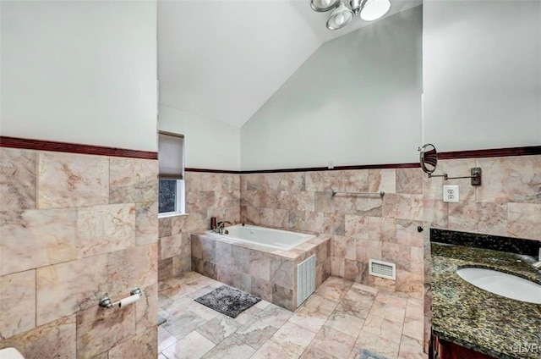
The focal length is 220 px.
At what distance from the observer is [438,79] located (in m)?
1.63

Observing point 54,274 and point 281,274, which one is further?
point 281,274

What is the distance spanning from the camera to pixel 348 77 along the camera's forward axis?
9.91ft

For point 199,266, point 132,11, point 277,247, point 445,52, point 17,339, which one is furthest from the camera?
point 199,266

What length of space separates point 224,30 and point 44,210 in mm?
2453

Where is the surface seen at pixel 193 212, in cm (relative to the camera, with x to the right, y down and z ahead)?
(-118, 50, 330)

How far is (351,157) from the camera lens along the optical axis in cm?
298

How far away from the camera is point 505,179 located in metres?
1.38

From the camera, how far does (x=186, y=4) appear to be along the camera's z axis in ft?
7.03

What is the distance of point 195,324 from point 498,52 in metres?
3.17

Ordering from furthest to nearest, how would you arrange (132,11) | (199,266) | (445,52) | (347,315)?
(199,266) > (347,315) > (445,52) > (132,11)

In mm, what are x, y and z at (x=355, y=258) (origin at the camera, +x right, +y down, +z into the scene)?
(1128, 1049, 2863)

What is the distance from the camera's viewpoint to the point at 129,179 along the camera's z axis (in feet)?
4.28

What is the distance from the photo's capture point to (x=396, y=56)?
8.77ft

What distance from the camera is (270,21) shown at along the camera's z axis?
2.64 metres

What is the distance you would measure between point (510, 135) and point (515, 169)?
22 cm

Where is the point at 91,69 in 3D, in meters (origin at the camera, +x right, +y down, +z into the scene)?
(-0.95, -0.58, 1.15)

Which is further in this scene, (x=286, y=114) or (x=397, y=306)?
(x=286, y=114)

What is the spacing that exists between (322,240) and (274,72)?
2621 millimetres

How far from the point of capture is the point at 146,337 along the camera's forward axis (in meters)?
1.36

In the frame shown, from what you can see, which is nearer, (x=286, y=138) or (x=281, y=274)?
(x=281, y=274)

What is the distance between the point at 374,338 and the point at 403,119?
233 cm

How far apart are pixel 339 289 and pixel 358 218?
0.93 meters
